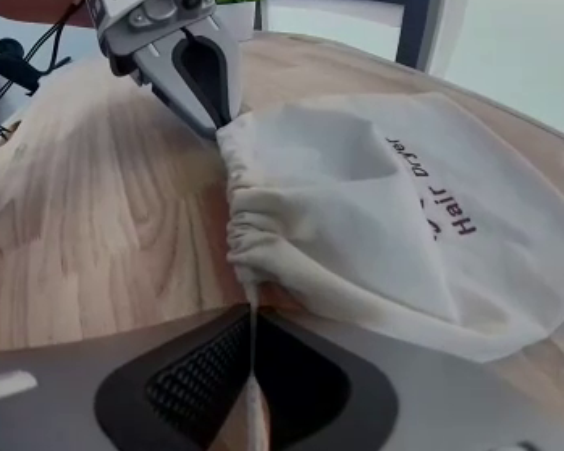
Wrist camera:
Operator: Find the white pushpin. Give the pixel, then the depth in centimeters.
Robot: Not in view
